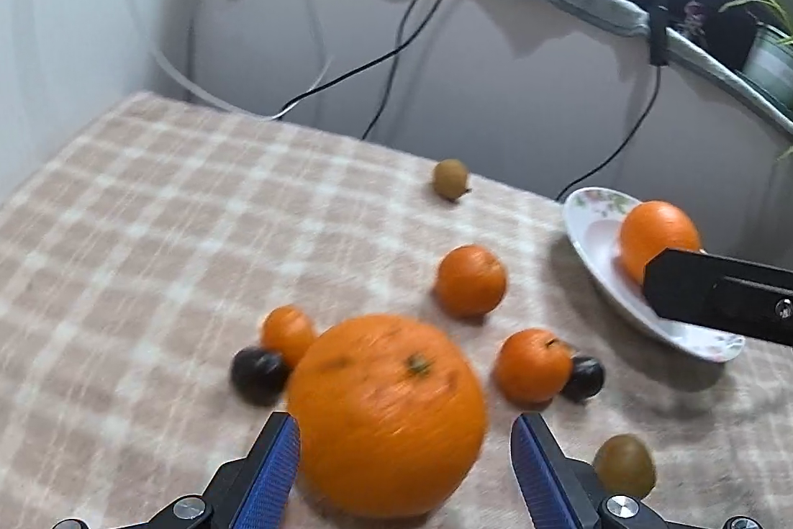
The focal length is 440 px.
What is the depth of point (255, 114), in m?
0.47
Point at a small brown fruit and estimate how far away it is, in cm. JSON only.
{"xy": [452, 177], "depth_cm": 31.0}
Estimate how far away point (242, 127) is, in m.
0.31
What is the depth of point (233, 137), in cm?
30.0
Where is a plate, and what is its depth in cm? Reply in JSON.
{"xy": [592, 212], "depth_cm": 33.0}
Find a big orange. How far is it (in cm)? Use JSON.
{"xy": [384, 398], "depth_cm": 13.2}
